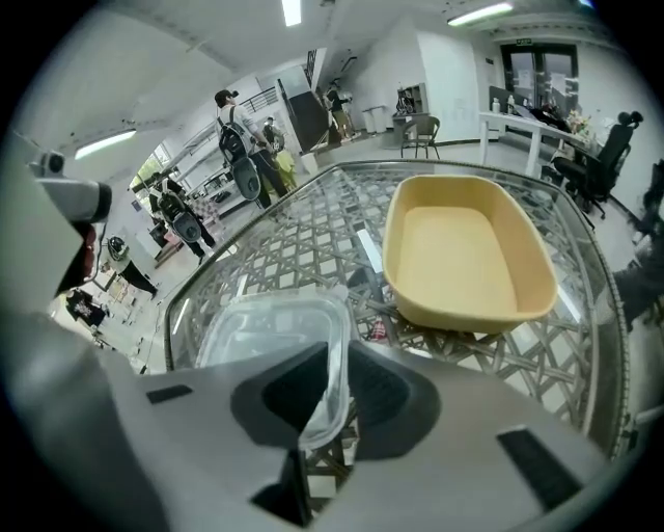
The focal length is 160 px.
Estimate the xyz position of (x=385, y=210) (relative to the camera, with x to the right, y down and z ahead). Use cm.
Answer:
(7.5, -8.3, 23.0)

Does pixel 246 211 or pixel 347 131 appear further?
pixel 347 131

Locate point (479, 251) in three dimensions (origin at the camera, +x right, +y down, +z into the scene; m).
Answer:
(0.133, -0.011, 0.116)

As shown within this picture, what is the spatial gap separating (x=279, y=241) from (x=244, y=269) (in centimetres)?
7.7

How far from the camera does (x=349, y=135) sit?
11.390ft

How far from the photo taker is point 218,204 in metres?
3.46

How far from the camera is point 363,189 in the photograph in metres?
0.30

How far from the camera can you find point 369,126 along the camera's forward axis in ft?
12.03

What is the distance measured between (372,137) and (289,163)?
249.3cm

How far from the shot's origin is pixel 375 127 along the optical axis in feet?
11.73

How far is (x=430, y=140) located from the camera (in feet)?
4.80

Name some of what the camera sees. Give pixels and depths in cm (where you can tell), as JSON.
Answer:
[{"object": "yellow tray", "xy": [468, 256], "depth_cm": 11.9}, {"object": "woven table", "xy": [279, 244], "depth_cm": 25.5}, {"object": "clear plastic box", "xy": [259, 330]}]

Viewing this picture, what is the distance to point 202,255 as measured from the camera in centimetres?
211.5

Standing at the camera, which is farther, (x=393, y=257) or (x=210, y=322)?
(x=210, y=322)

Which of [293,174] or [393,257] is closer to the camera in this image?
[393,257]

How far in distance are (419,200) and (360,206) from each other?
0.357ft

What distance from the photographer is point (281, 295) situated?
0.14m

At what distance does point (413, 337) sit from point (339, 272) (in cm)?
10.0
